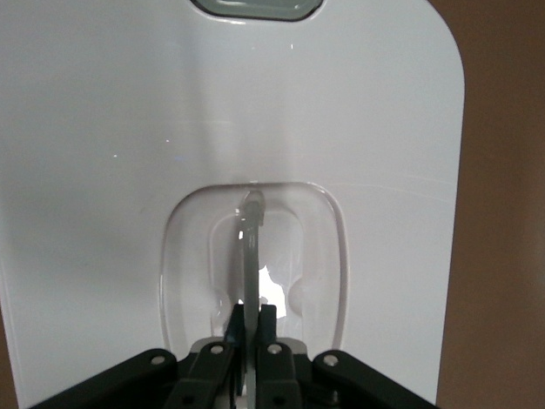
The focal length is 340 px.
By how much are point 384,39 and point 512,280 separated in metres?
0.38

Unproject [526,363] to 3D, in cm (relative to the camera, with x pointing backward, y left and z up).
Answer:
(-43.3, -33.3, -20.8)

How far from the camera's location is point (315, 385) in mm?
107

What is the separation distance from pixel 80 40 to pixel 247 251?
0.12m

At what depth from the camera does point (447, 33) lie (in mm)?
176

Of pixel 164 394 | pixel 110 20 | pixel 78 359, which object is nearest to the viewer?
pixel 164 394

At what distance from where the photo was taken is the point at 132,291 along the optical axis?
0.536 feet

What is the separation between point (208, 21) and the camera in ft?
0.49

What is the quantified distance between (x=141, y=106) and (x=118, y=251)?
6.8cm

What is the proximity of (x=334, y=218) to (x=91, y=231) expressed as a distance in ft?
0.39

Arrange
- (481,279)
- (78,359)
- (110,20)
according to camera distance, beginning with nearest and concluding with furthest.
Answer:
1. (110,20)
2. (78,359)
3. (481,279)

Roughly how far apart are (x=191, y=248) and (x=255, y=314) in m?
0.05

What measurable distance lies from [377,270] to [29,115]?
185 mm

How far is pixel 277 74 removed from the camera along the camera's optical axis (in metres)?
0.16

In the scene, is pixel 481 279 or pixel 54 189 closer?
pixel 54 189

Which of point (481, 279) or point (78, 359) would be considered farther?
point (481, 279)

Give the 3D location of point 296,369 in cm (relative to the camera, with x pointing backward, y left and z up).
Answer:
(-11.2, -0.8, -5.5)

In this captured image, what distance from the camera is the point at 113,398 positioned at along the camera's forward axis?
94 millimetres

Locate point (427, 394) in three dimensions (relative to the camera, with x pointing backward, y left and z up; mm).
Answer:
(-213, -100, -123)

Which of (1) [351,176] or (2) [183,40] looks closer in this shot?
(2) [183,40]

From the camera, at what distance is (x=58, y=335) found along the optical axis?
0.526ft

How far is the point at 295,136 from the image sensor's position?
0.549 ft

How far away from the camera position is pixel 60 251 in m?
0.15
